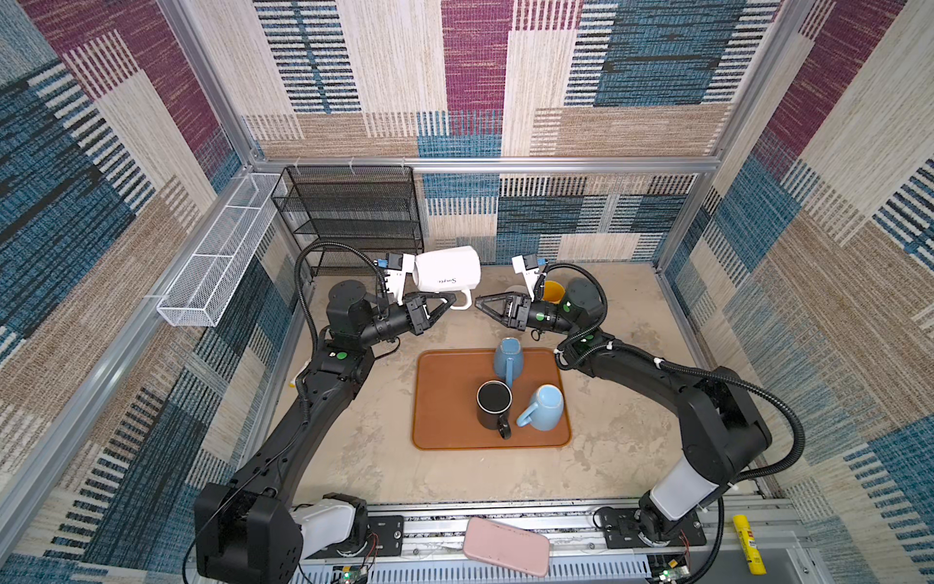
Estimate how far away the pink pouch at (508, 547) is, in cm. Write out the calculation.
Endpoints: (464, 535), (551, 559)
Actual size: about 17.2 cm
Size in pixels = sqrt((551 - 464)^2 + (559 - 535)^2) = 90 px
Focal length: about 370 px
Depth = focal length * actual size / size in pixels = 370 * 17.2 / 90 = 70.7 cm
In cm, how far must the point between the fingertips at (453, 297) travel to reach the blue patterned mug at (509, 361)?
29.2
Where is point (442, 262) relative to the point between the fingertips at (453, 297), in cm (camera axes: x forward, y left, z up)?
-2.6, 1.8, 6.4
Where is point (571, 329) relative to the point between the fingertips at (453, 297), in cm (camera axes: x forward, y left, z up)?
-3.3, -21.6, -6.0
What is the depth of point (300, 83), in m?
0.82
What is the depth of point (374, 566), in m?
0.72
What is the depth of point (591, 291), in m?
0.64
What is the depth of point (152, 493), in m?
0.66
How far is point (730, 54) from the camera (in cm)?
79.5
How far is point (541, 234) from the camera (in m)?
1.19
